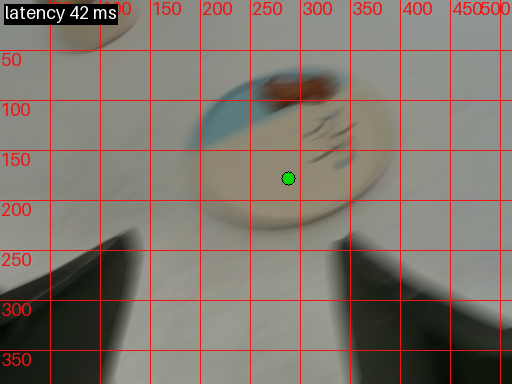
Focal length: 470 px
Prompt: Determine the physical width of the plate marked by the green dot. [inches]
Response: ~8.0 inches

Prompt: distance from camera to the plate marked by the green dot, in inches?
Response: ~18.1 inches

